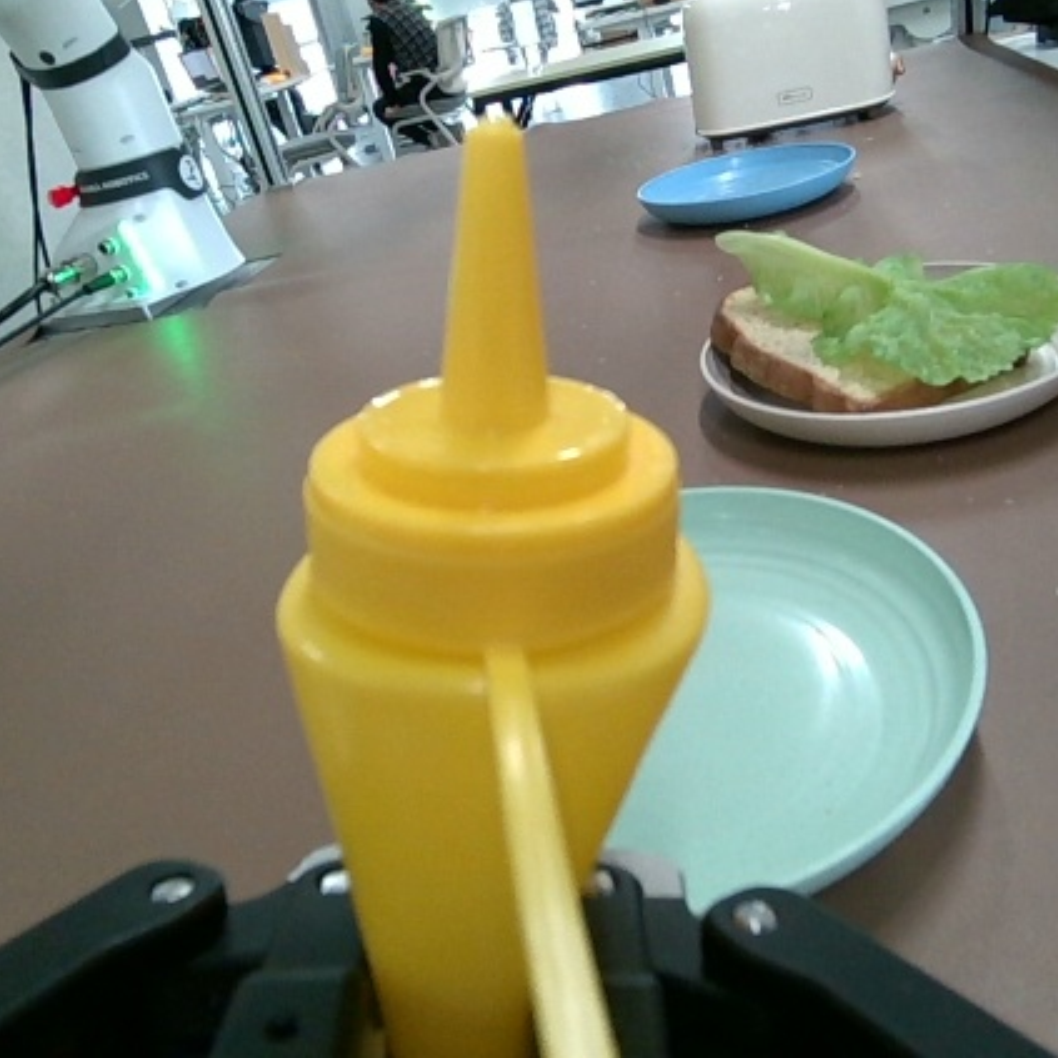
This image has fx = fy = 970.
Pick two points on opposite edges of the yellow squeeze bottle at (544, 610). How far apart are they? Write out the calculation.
True size: about 3.9 cm
Edge pixels: (303, 559), (697, 643)
Size in pixels = sqrt((697 - 303)^2 + (643 - 559)^2) = 403 px
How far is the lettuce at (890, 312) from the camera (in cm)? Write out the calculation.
True size: about 14.1 cm
Edge pixels: (765, 298), (1053, 331)
Size in pixels = sqrt((1053 - 765)^2 + (331 - 298)^2) = 290 px
Distance = focal length * true size / size in pixels = 970 * 14.1 / 290 = 47.2 cm
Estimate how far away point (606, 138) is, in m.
1.366
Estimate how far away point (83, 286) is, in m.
1.013
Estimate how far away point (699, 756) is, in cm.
28.9
